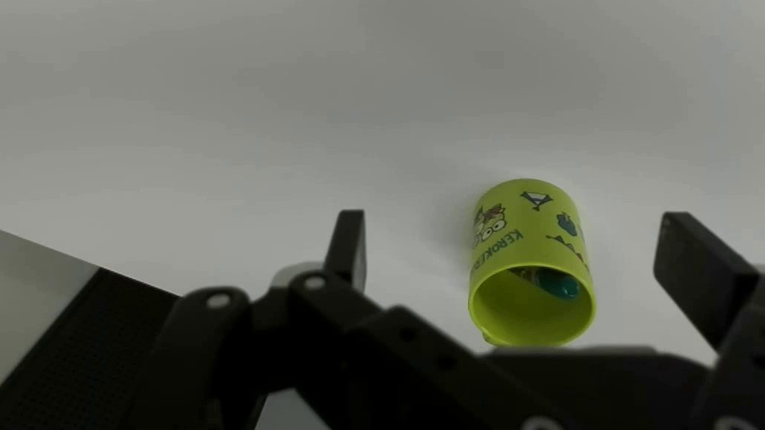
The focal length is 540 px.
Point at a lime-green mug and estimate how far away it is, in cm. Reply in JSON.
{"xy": [529, 314], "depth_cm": 40.2}
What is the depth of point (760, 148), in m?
0.381
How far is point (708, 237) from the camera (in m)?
0.139
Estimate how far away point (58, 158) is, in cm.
47.4
